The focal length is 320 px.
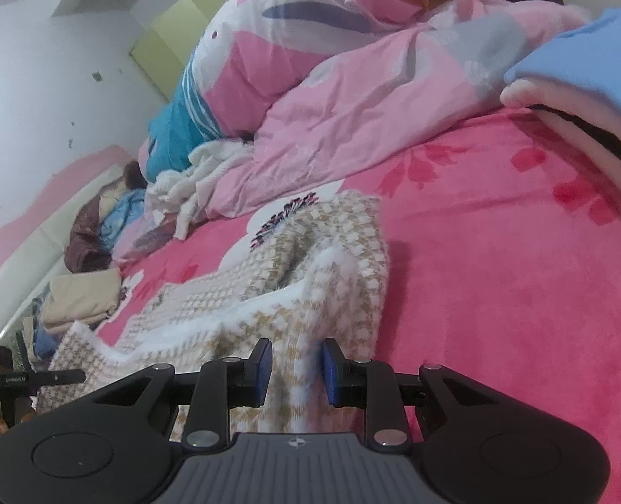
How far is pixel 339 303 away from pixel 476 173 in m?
0.233

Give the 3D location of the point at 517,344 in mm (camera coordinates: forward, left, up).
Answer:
(144, -114, -48)

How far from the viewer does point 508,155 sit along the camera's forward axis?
280 mm

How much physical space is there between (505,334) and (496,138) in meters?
0.266

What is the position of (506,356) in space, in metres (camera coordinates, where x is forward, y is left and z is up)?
(0.143, -0.107, -0.054)

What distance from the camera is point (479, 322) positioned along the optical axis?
171mm

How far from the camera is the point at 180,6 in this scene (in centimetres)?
156.3

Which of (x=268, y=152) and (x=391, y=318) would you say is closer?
(x=391, y=318)

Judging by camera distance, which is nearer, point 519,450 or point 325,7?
point 519,450

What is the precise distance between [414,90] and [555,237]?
13.14 inches

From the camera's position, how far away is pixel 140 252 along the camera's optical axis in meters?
0.893

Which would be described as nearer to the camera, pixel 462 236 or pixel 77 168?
pixel 462 236

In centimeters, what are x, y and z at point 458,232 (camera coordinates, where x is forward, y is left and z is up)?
(24.4, -12.1, 1.7)

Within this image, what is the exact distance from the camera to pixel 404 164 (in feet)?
1.297

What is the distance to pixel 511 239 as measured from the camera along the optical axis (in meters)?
0.202

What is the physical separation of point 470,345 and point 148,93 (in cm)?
253.0

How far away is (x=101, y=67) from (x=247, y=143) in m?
1.815

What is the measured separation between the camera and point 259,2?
53.0cm

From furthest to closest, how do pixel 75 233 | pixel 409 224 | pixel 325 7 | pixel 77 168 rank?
1. pixel 77 168
2. pixel 75 233
3. pixel 325 7
4. pixel 409 224

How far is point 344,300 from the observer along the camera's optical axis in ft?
0.503

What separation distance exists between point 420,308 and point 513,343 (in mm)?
73

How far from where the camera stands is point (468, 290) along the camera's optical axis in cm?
19.5

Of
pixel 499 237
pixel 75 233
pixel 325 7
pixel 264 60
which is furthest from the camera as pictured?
pixel 75 233
